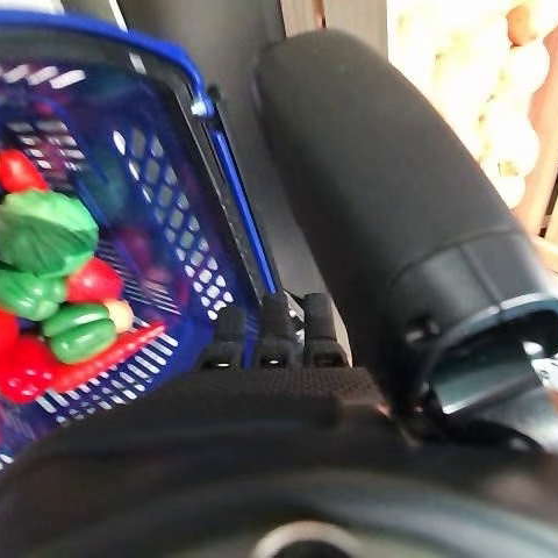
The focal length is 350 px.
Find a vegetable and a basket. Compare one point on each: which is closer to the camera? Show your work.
Vegetable: at (44, 235), depth ≈ 37.2 cm
Basket: at (106, 105), depth ≈ 29.2 cm
Compare the depths: 29.2 < 37.2
Answer: basket
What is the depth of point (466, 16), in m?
0.248
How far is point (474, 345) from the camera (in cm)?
6.1
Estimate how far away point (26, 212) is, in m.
0.367
